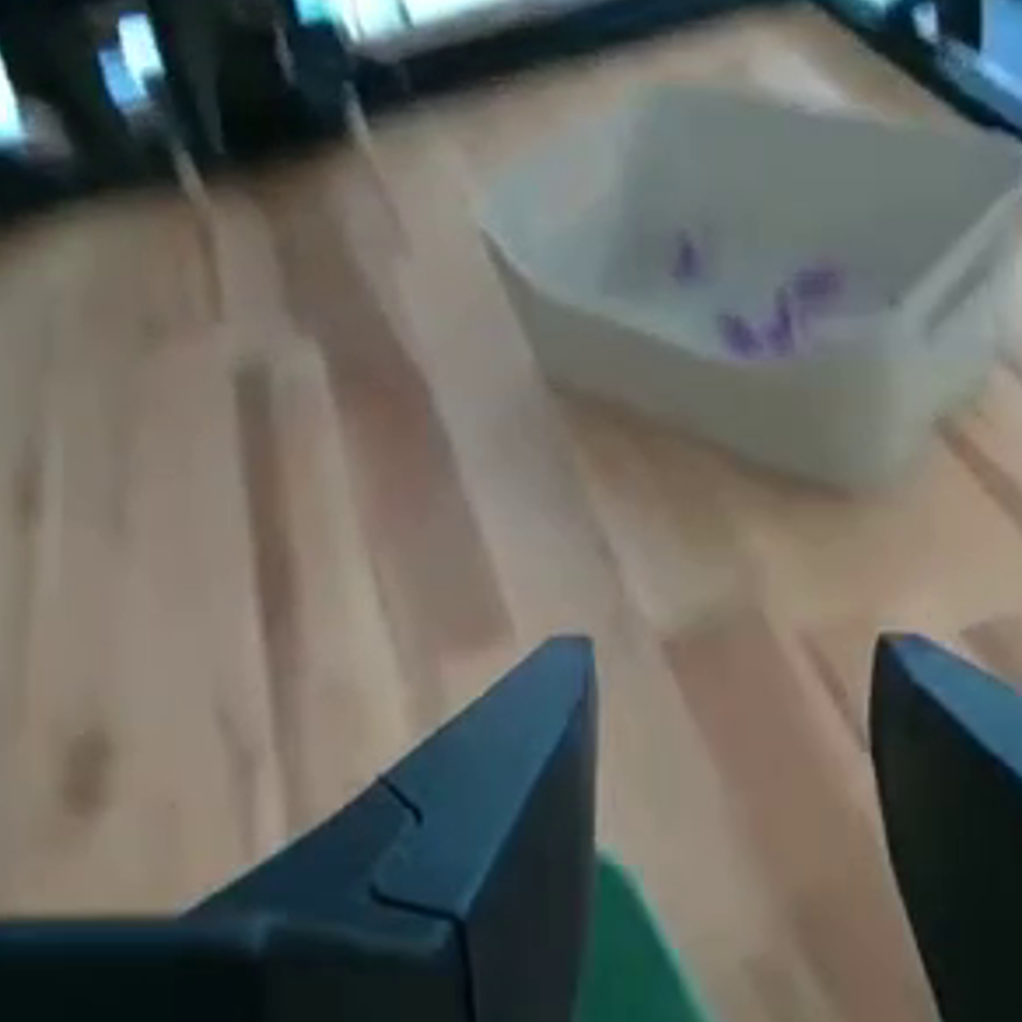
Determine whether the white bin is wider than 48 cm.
No
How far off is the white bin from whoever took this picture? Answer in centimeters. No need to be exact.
53 cm
